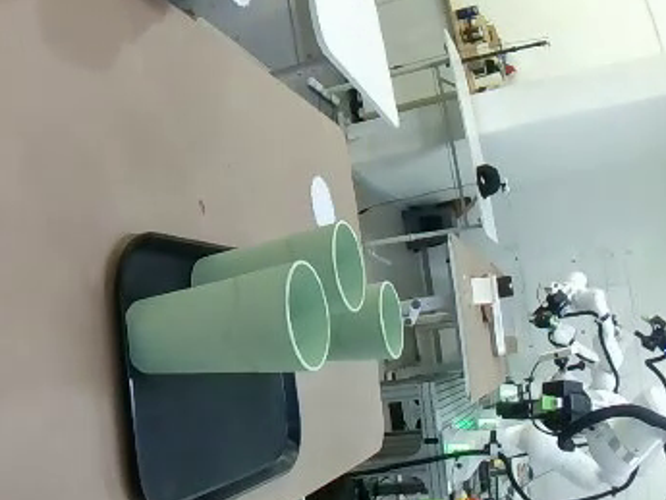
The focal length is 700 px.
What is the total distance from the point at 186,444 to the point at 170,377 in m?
0.068

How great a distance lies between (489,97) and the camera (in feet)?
13.706

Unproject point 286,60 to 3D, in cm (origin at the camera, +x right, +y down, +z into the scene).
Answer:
(-10.9, -47.7, 172.0)

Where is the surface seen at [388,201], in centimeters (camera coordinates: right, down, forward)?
(40.1, -34.1, 494.9)

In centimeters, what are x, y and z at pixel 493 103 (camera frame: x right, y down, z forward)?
(99.5, -89.2, 416.5)

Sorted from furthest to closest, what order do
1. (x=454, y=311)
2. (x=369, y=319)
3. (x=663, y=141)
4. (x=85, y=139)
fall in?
(x=663, y=141) → (x=454, y=311) → (x=369, y=319) → (x=85, y=139)

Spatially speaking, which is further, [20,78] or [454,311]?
[454,311]

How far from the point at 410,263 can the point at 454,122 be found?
3.290 feet

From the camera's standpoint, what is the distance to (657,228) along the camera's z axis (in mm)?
5072

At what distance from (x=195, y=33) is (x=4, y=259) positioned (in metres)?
0.424

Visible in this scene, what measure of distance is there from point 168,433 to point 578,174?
17.040ft

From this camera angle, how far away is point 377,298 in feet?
2.424

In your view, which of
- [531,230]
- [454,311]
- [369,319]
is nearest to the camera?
[369,319]

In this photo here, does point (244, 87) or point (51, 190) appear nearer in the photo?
point (51, 190)

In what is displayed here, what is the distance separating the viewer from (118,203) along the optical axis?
0.593 m

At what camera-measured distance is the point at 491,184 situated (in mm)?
3651

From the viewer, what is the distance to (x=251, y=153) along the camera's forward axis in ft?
2.867

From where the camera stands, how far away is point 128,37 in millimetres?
641

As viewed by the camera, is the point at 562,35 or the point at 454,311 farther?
the point at 562,35

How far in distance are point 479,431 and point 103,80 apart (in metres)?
2.639

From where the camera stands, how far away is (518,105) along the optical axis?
4.088 metres

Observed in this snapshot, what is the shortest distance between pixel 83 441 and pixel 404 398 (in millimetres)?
2372

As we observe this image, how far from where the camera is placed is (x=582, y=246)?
5.307 metres
